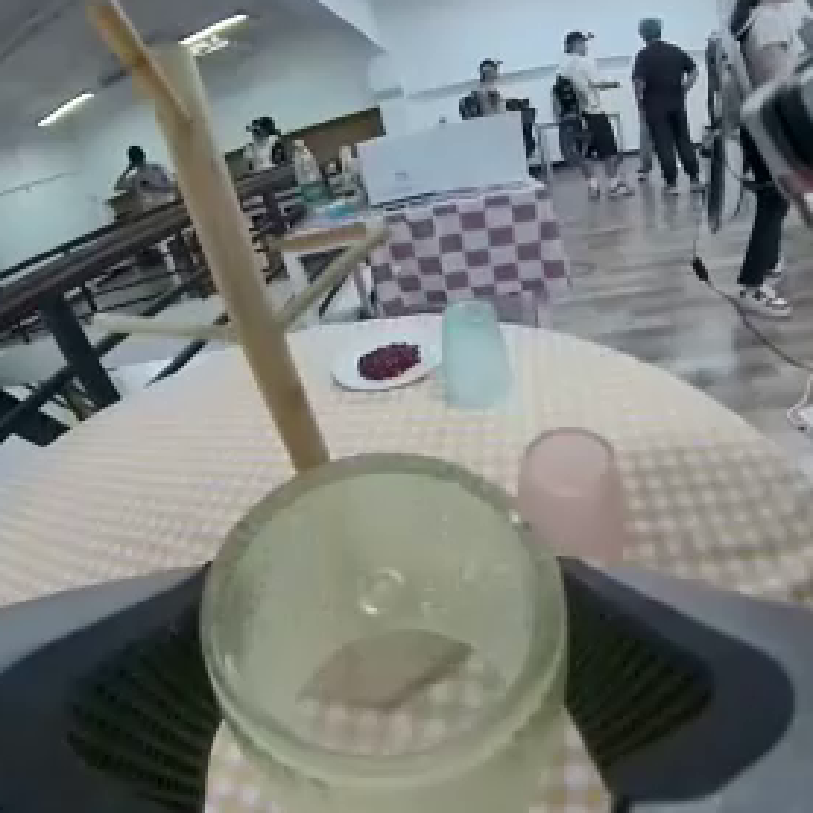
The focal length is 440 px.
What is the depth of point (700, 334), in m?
1.822
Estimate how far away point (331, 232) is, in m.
1.558
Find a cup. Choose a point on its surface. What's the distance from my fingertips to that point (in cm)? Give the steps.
Where the fingertips would meet: at (431, 553), depth ~ 11.0 cm
Cup: at (475, 355), depth ~ 44.5 cm
Ahead = object depth - fingertip depth = 44.5 - 11.0 = 33.5 cm
Right of the fingertips ~ 6.8 cm
Down from the fingertips ~ -4.8 cm
Distance = sqrt(ahead**2 + right**2 + down**2) = sqrt(33.5**2 + 6.8**2 + (-4.8)**2) = 34.5 cm
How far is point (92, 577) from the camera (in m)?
0.353
